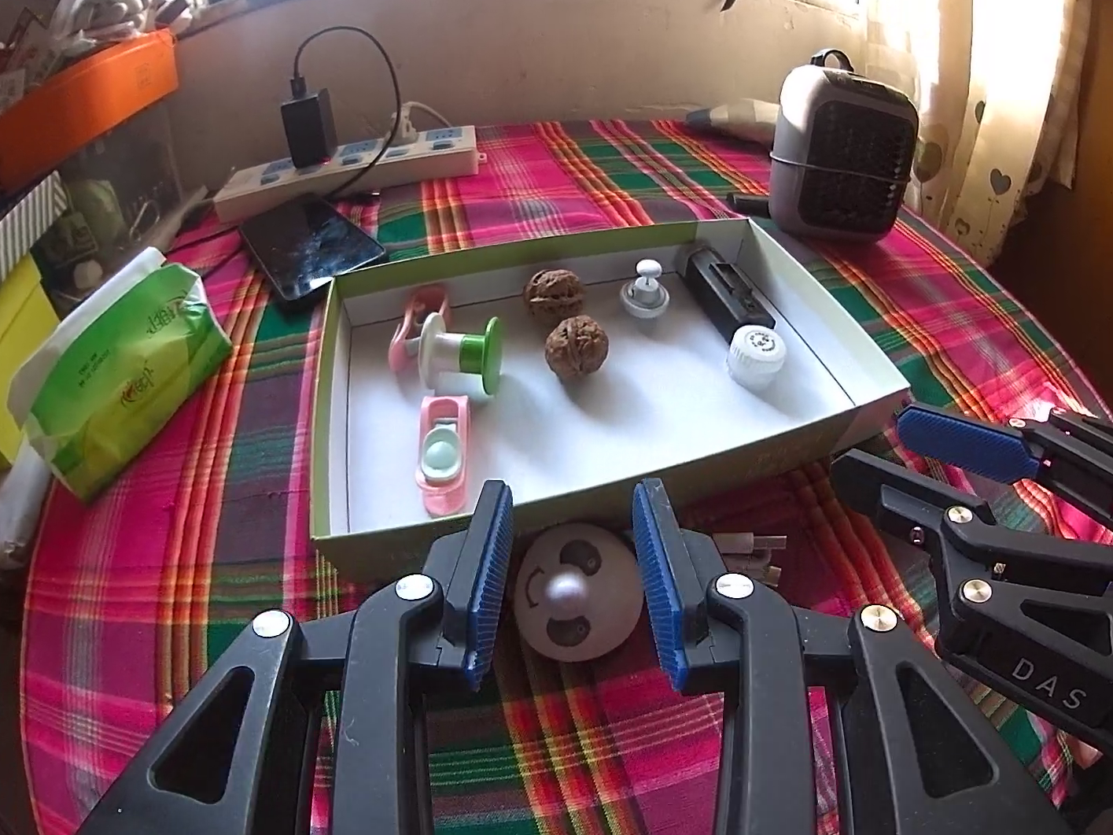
the phone is the destination; in depth from the camera, the round panda-faced gadget goes farther
Carrying the box at (665, 412) to the phone means a horizontal move to the left in the frame.
Left/right direction to push the round panda-faced gadget to the phone: left.
Carrying the walnut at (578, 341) to the phone means a horizontal move to the left in the frame.
